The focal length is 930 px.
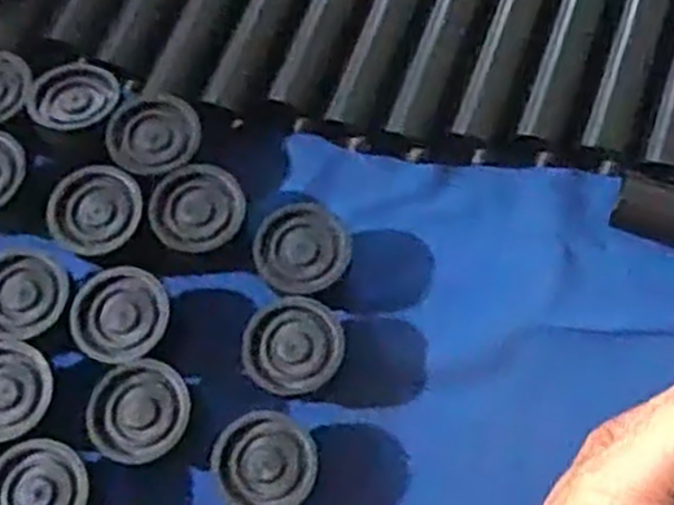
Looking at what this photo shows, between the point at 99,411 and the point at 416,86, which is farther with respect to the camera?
the point at 416,86

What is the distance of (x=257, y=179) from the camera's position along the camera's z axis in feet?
1.273

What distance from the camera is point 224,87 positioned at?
1.291 feet

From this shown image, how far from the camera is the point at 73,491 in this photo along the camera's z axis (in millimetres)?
326

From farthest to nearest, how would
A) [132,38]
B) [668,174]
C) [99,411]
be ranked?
1. [132,38]
2. [668,174]
3. [99,411]

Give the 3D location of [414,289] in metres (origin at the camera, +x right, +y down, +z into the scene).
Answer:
(0.031, 0.015, 0.370)

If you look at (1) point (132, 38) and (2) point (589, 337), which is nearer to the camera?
(2) point (589, 337)

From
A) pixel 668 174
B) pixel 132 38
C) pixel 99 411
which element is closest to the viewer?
pixel 99 411

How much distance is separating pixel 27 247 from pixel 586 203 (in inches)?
8.61

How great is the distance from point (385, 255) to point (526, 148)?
0.074 meters

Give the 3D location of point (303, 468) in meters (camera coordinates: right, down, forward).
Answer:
(-0.011, 0.074, 0.321)

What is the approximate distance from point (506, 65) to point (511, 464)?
163 millimetres

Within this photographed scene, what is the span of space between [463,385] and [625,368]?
6.2cm

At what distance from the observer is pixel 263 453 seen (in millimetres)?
324

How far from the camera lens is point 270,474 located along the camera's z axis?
12.78 inches

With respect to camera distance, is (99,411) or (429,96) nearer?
(99,411)

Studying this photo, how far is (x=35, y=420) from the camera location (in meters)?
0.334

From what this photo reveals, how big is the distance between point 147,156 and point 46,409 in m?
0.102

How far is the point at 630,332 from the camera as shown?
0.356 metres

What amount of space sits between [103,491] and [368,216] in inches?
5.71

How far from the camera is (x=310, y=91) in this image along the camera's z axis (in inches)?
15.22

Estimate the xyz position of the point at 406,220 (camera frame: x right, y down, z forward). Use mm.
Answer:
(28, -13, 380)

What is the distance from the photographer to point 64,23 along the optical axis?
0.407 m
